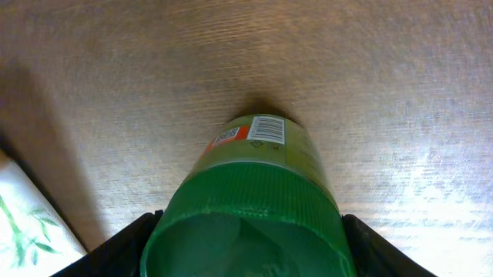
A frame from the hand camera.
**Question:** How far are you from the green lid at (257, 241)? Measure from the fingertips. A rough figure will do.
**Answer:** Approximately 2cm

